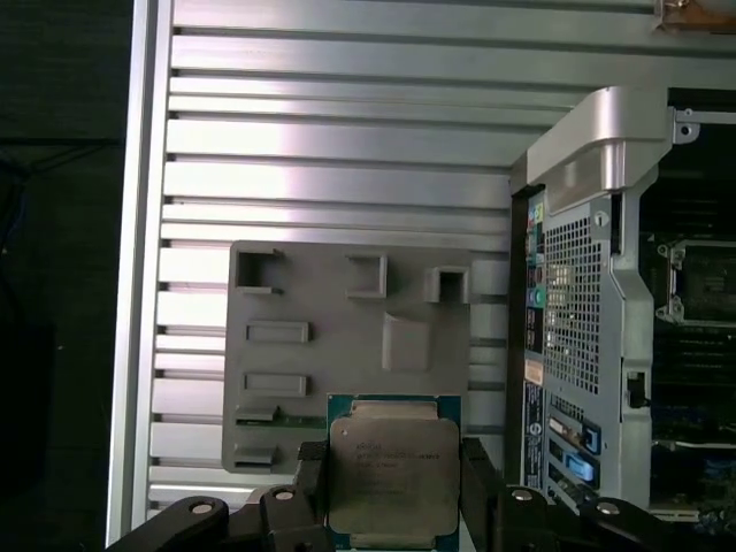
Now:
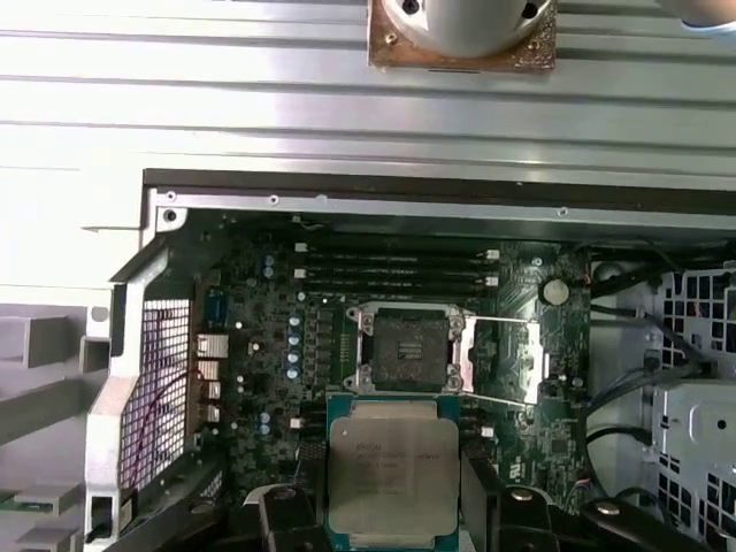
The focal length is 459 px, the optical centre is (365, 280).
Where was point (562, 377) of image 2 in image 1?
out of view
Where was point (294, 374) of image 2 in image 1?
hidden
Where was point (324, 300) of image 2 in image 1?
hidden
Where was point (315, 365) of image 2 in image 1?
hidden
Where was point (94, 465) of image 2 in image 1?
[632, 344]
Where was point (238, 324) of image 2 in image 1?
hidden
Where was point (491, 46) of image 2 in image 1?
out of view
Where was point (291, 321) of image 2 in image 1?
hidden
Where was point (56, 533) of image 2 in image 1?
hidden
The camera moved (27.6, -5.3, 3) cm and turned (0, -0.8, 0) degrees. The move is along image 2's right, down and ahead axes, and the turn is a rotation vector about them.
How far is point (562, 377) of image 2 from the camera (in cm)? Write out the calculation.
In image 1: out of view, so can't triangulate
Depth ≈ 35.1 cm
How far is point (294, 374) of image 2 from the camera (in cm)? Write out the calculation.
In image 1: hidden, so can't triangulate
Depth ≈ 35.4 cm
